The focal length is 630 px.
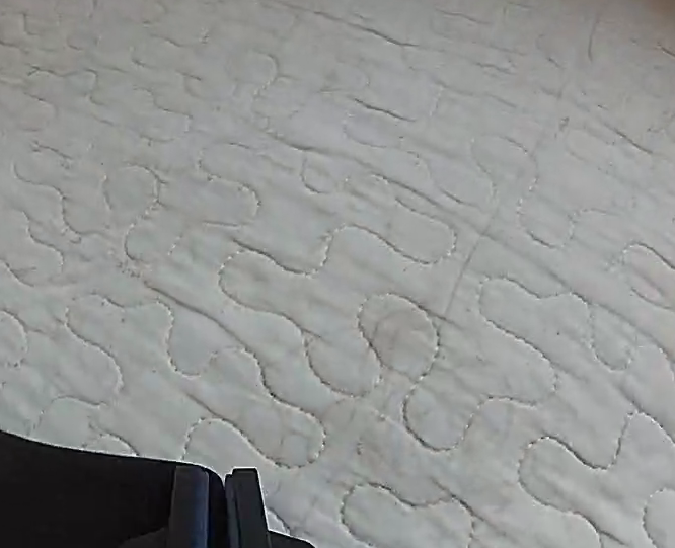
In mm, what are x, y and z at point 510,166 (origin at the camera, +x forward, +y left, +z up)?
(195, -57, 35)

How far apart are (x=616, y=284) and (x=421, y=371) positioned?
0.223 ft

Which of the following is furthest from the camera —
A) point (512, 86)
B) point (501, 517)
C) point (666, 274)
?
point (512, 86)

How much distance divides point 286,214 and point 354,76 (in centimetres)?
6.3

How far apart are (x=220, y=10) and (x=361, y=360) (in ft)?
0.523

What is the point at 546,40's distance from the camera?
0.225 metres

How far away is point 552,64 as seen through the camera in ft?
0.715

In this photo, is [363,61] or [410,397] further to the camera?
[363,61]

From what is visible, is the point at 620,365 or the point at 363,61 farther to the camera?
the point at 363,61

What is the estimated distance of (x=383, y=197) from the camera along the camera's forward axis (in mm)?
191

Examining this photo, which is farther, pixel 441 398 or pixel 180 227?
pixel 180 227

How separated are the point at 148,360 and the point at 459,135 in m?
0.122

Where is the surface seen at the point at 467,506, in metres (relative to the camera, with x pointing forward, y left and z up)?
(0.151, -0.035, -0.059)

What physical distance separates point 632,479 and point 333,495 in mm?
84

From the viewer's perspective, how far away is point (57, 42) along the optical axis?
9.34 inches

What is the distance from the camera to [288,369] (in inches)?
6.57

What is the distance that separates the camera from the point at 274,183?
0.194 metres

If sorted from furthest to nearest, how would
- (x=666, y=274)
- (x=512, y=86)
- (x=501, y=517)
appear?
(x=512, y=86) → (x=666, y=274) → (x=501, y=517)

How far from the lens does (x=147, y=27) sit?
0.777ft

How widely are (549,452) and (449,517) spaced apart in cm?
3.2

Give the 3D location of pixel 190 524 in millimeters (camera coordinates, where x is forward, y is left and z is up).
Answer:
(98, 24, -43)

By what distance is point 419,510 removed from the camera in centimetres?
15.1

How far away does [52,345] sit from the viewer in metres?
0.171
